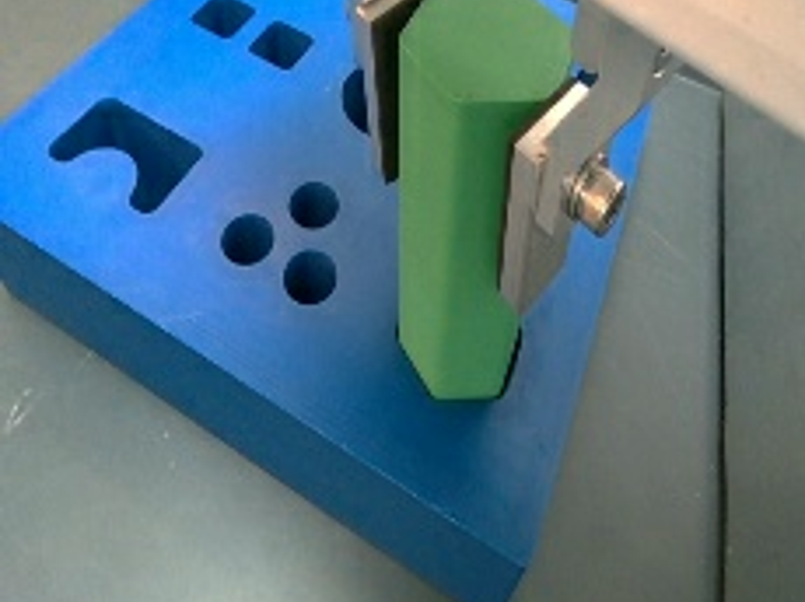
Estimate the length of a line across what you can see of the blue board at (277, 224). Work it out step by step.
Real size ≈ 23.5 cm
Edge pixels: (109, 35), (542, 522)
Size in the image = √((542 - 109)² + (522 - 35)²) = 652 px
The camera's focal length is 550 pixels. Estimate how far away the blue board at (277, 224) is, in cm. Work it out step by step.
Depth = focal length · real size / size in the image = 550 · 23.5 / 652 = 19.8 cm
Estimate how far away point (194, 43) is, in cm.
24.2
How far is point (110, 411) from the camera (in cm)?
21.3
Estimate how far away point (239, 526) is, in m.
0.199
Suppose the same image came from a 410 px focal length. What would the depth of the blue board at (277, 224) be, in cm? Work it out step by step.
Depth = focal length · real size / size in the image = 410 · 23.5 / 652 = 14.8 cm
